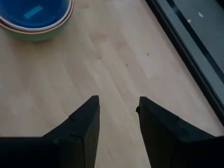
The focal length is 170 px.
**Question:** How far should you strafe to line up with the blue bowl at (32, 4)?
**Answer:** Left by 16.4cm

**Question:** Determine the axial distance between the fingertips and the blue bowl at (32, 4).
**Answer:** 31.4cm

